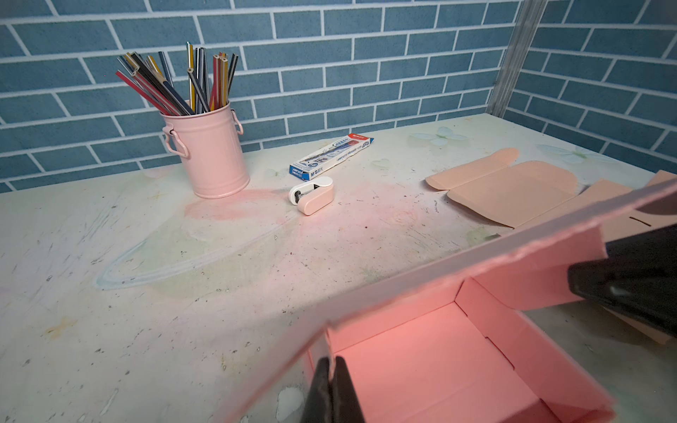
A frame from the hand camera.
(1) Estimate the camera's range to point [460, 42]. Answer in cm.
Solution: 56.1
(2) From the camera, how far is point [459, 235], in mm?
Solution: 298
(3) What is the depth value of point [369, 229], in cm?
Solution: 31.3
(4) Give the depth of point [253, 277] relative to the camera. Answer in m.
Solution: 0.262
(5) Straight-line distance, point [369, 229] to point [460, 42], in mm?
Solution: 547
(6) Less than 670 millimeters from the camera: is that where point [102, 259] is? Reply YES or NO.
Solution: YES
